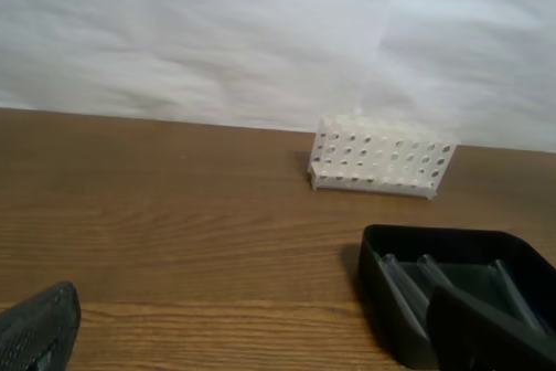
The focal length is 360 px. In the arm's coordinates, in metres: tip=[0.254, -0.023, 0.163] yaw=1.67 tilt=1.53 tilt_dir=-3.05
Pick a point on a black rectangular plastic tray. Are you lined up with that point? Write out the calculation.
Black rectangular plastic tray: at (462, 248)
Spot straight below the gripper: below the picture
Gap right in the picture ≈ 0.238 m
Gap up in the picture ≈ 0.231 m
Picture right, in the arm's axes = (cos(yaw), sin(yaw)) = (cos(1.67), sin(1.67)) = (-0.099, 0.995)
Picture up, in the arm's axes = (-sin(yaw), cos(yaw)) = (-0.995, -0.099)
Move = gap right * picture right + gap up * picture up = 0.238 * (-0.099, 0.995) + 0.231 * (-0.995, -0.099) = (-0.253, 0.214) m
New position = tip + move = (0.254, -0.023) + (-0.253, 0.214) = (0.001, 0.191) m
Distance to move = sqrt((-0.253)^2 + 0.214^2) = 0.331 m
Lined up (within 0.02 m)? 0.331 >= 0.02, so no
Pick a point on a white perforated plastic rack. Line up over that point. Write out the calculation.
White perforated plastic rack: at (374, 156)
Spot straight below the gripper: below the picture
Gap right in the picture ≈ 0.170 m
Gap up in the picture ≈ 0.370 m
Picture right, in the arm's axes = (cos(yaw), sin(yaw)) = (cos(1.67), sin(1.67)) = (-0.099, 0.995)
Picture up, in the arm's axes = (-sin(yaw), cos(yaw)) = (-0.995, -0.099)
Move = gap right * picture right + gap up * picture up = 0.170 * (-0.099, 0.995) + 0.370 * (-0.995, -0.099) = (-0.385, 0.133) m
New position = tip + move = (0.254, -0.023) + (-0.385, 0.133) = (-0.131, 0.110) m
Distance to move = sqrt((-0.385)^2 + 0.133^2) = 0.407 m
Already lined up (within 0.02 m)? 0.407 >= 0.02, so no
